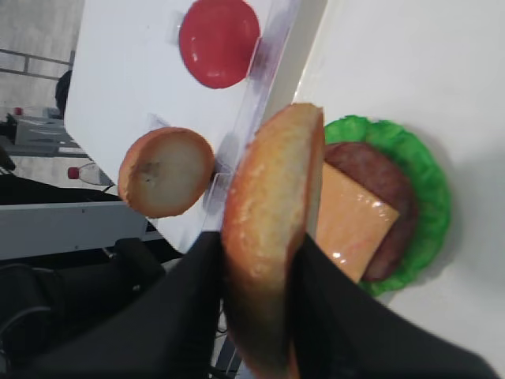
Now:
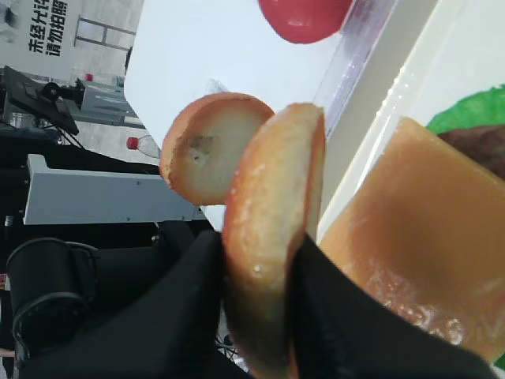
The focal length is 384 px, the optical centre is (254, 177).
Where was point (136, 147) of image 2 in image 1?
[77, 176]
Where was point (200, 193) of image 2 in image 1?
[154, 208]
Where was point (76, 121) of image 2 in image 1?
[12, 157]
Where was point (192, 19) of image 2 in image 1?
[128, 62]
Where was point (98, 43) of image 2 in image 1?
[18, 73]
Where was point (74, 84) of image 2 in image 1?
[5, 120]
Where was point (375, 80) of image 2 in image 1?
[274, 113]
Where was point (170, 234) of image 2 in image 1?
[129, 250]
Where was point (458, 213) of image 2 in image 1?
[319, 197]
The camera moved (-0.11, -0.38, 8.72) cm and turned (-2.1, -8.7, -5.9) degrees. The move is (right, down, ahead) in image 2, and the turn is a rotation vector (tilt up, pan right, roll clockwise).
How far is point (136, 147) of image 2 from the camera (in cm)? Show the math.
Match in image 1: (77, 176)
Lens distortion: small
Without the rotation = (77, 176) rotated by (2.1, 8.7, 5.9) degrees = (145, 148)
Parallax in x = 145 − 136 = 9 px, too small to triangulate
Depth ≈ 95.8 cm
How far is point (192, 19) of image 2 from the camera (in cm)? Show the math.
Match in image 1: (128, 62)
Lens distortion: small
Without the rotation = (128, 62) rotated by (2.1, 8.7, 5.9) degrees = (201, 42)
Parallax in y = 42 − 19 = 23 px
Pixels from centre = 42 − 177 = -135 px
Depth = (focal length × move down − pixels from centre × move ahead) ÷ parallax = (384 × (-0.38) − (-135) × 8.72) ÷ 23 = (-145.92 − (-1177.2)) ÷ 23 = 1031.28 ÷ 23 = 44.8 cm
